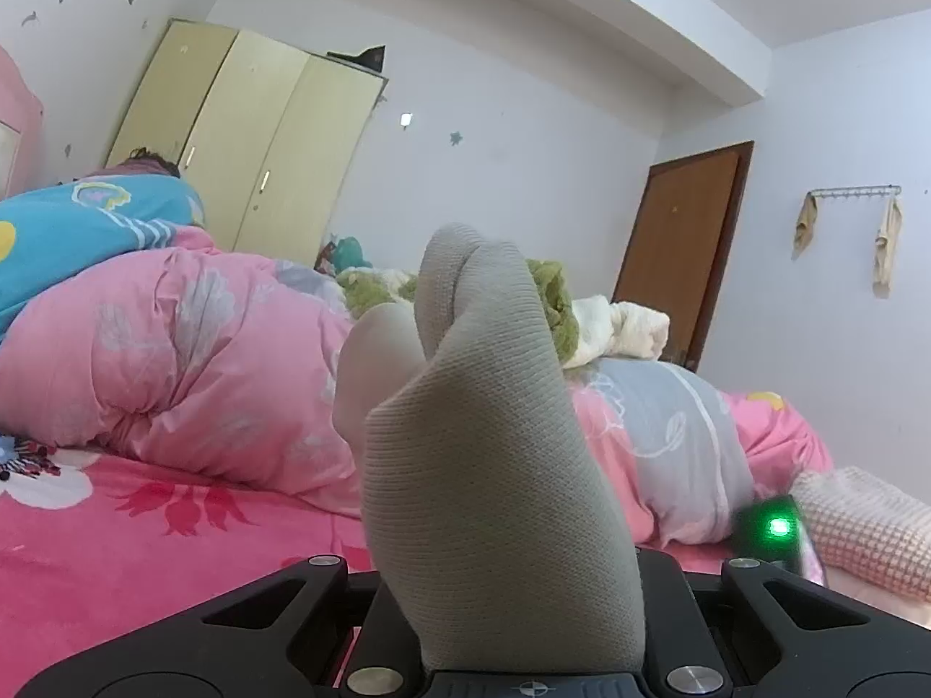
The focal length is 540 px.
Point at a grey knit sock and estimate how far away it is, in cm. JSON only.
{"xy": [489, 442], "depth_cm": 6.1}
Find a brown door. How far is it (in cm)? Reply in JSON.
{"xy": [685, 248], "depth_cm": 251.8}
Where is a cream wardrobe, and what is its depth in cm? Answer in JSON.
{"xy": [259, 147], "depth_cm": 177.3}
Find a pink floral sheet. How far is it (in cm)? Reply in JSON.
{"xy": [99, 537], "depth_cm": 30.0}
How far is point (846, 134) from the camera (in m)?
1.76
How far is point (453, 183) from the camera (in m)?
2.54
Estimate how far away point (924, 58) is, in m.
1.42
